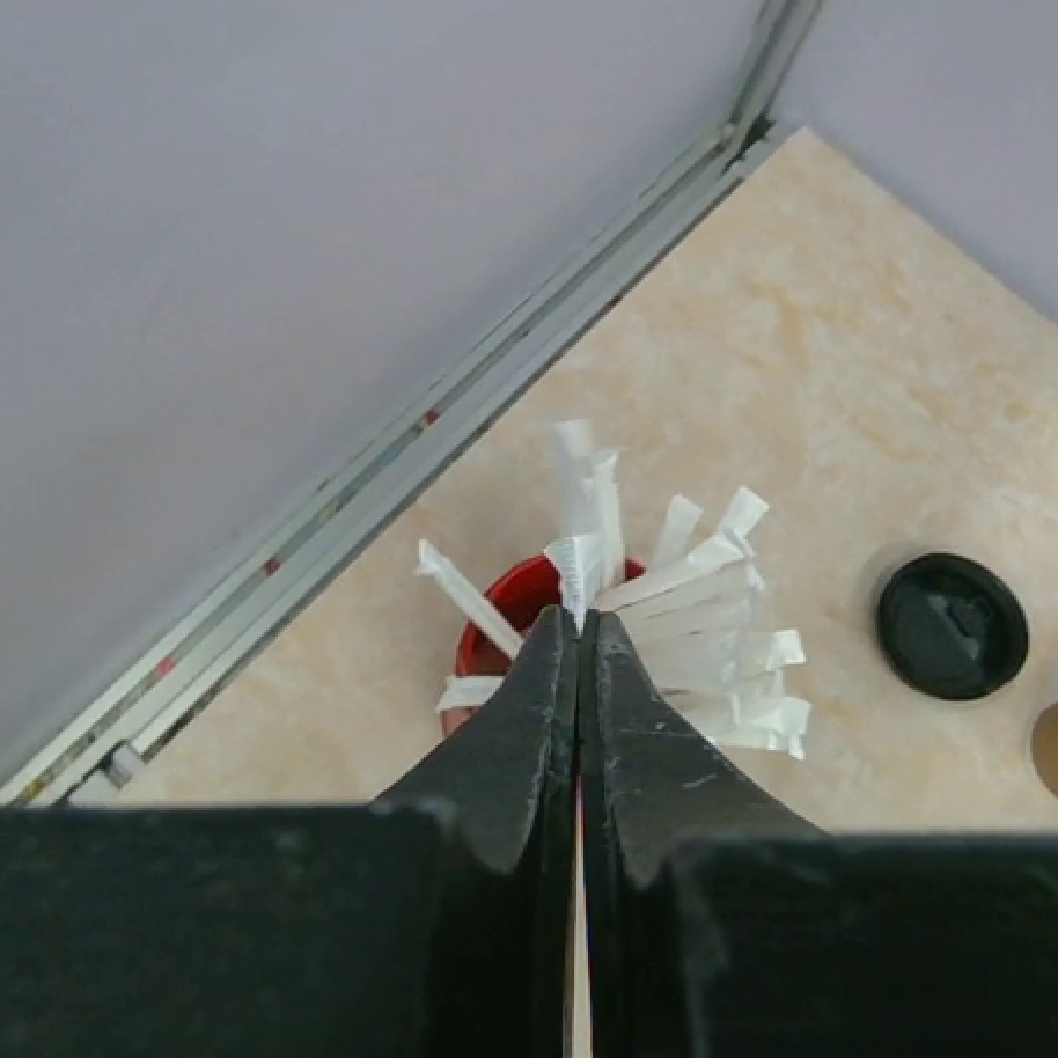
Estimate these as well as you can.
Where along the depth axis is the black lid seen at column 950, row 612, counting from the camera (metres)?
Depth: 0.63 m.
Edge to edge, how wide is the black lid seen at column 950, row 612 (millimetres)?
Around 93 mm, I'd say.
